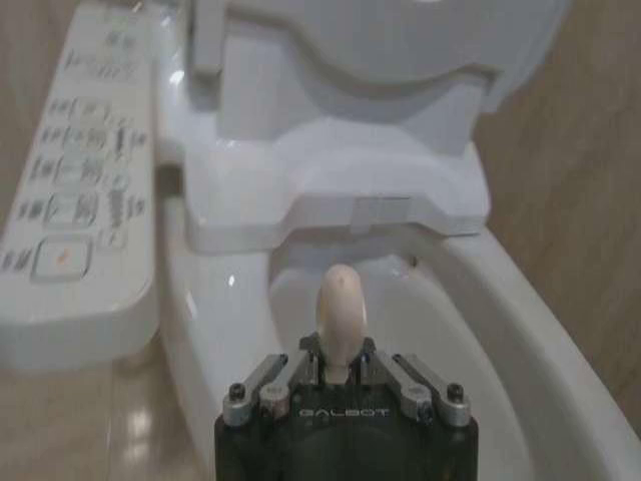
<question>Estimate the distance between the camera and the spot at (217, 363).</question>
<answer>22.1 centimetres</answer>
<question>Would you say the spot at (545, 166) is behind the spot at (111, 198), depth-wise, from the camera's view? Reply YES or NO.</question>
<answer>YES</answer>
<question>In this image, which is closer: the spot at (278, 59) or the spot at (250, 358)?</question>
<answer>The spot at (250, 358)</answer>
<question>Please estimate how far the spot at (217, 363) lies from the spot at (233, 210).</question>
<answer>10.9 centimetres</answer>
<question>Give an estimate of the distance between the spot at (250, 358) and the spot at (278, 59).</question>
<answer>19.9 centimetres</answer>
